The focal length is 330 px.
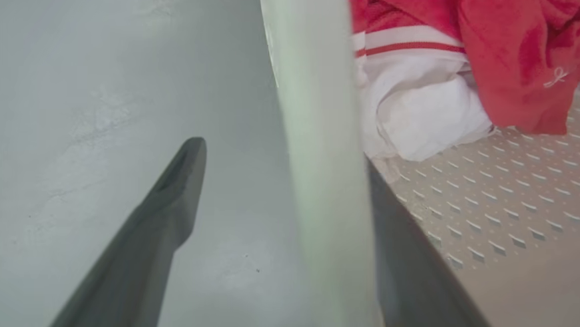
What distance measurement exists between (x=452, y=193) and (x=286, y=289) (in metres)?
0.176

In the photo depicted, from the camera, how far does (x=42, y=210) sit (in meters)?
0.244

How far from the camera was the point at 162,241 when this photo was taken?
7.3cm

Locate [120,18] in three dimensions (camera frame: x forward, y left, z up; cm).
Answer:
(19.1, 10.7, 9.1)

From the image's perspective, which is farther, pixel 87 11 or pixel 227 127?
pixel 227 127

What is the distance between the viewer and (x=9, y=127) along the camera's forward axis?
21.3cm

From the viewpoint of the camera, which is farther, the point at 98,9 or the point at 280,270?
the point at 280,270

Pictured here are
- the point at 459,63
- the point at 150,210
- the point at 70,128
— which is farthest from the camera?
the point at 70,128

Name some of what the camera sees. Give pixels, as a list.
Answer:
- handle (313, 96)

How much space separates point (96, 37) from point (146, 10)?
37mm

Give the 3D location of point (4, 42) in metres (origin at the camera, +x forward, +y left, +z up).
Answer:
(0.187, 0.180, 0.075)

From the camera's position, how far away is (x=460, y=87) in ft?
0.593

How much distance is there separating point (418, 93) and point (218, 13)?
0.132 meters

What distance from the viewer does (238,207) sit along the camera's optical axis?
27.2 centimetres

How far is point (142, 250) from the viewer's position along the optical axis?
6.7cm

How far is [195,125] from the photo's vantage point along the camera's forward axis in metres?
0.233

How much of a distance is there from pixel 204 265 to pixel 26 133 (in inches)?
6.78

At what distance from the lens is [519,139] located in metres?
0.252
